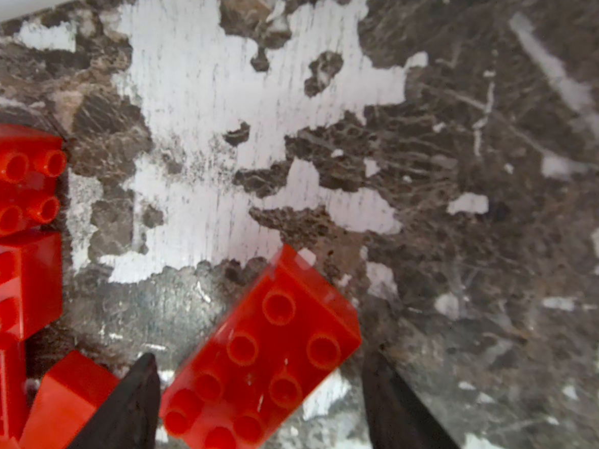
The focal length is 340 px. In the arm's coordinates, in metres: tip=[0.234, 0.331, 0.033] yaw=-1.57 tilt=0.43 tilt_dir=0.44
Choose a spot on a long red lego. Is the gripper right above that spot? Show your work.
Long red lego: pixel (286, 335)
Spot straight below the gripper: (262, 360)
Gap right in the image ≈ 0.007 m
Gap up in the image ≈ 0.008 m
Image right, in the arm's axes = (cos(yaw), sin(yaw)) = (cos(-1.57), sin(-1.57)) = (0.001, -1.000)
Image up, in the arm's axes = (-sin(yaw), cos(yaw)) = (1.000, 0.001)
Move = gap right * image right + gap up * image up = 0.007 * (0.001, -1.000) + 0.008 * (1.000, 0.001) = (0.008, -0.007) m
New position = tip + move = (0.234, 0.331) + (0.008, -0.007) = (0.242, 0.324) m
Distance to move = sqrt(0.008^2 + (-0.007)^2) = 0.011 m
Lined up (within 0.02 m)? 0.011 < 0.02, so yes
